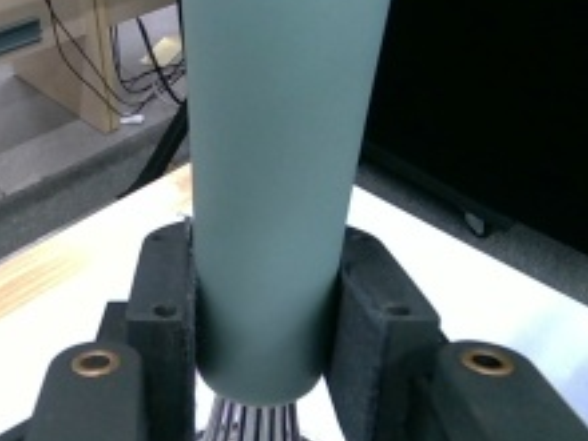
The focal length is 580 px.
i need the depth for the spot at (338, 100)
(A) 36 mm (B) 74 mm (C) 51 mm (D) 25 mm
(B) 74 mm

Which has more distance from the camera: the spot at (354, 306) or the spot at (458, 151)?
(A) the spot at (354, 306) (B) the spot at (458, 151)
(B) the spot at (458, 151)

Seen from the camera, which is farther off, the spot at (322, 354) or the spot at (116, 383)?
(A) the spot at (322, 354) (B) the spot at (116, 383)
(A) the spot at (322, 354)

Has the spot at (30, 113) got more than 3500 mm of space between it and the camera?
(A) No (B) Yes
(A) No

